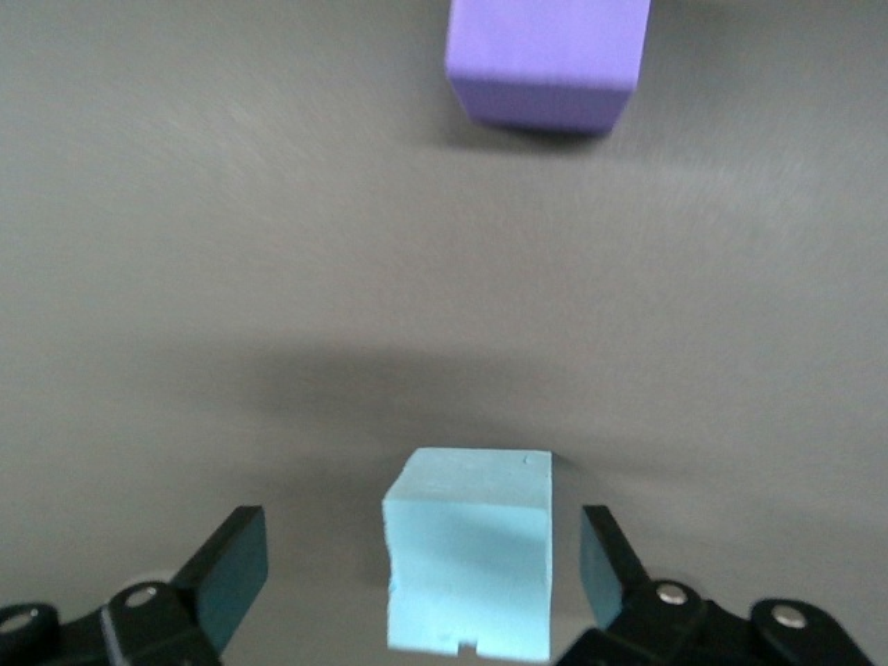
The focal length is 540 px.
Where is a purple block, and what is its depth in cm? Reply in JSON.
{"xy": [550, 56], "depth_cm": 17.2}
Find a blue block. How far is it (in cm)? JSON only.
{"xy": [472, 552], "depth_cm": 18.3}
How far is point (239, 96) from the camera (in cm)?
24.7
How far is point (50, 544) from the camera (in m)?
0.294
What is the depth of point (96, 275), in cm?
27.0
